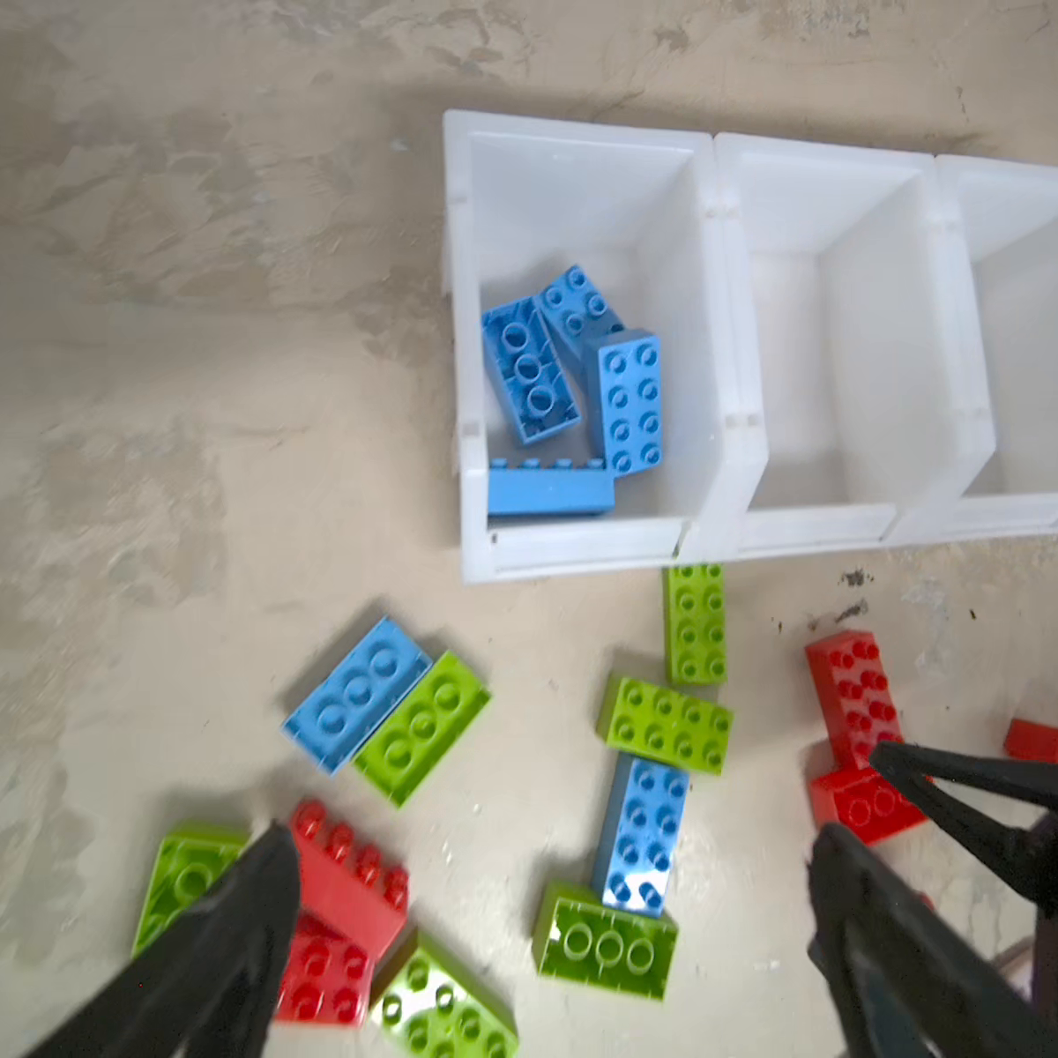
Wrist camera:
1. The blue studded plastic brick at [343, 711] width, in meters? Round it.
About 0.03 meters.
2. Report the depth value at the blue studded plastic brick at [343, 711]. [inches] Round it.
About 11 inches.
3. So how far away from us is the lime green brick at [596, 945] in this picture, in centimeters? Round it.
About 28 centimeters.
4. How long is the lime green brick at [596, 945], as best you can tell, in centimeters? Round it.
About 7 centimeters.
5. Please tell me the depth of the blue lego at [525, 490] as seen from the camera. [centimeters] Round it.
About 28 centimeters.
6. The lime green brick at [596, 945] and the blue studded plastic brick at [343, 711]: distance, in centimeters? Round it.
About 16 centimeters.
